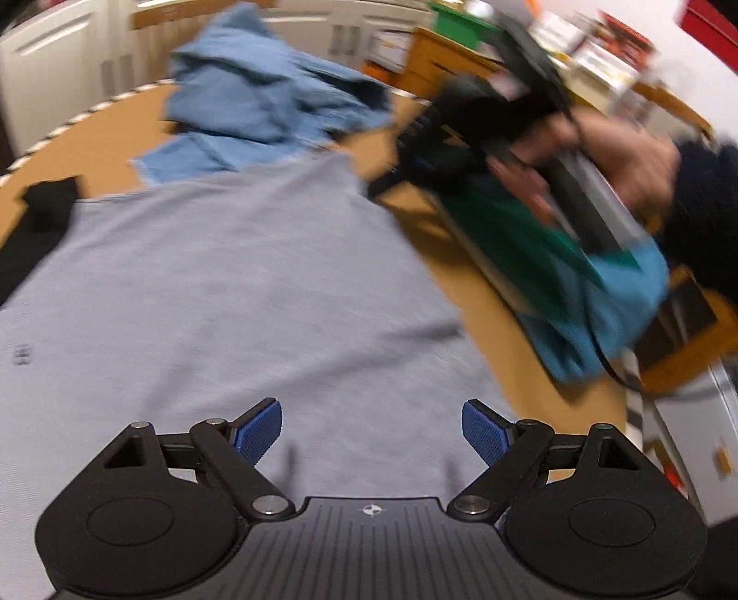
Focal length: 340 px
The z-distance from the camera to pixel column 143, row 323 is 0.183 m.
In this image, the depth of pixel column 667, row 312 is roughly 0.566 m.
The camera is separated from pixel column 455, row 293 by 0.256 m.
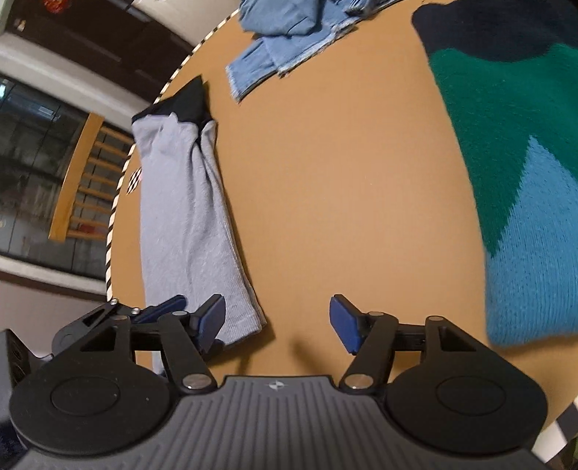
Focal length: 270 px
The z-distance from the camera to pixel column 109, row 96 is 1.712 m.
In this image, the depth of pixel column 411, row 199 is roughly 0.190 m.
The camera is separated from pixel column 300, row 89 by 0.287 m.
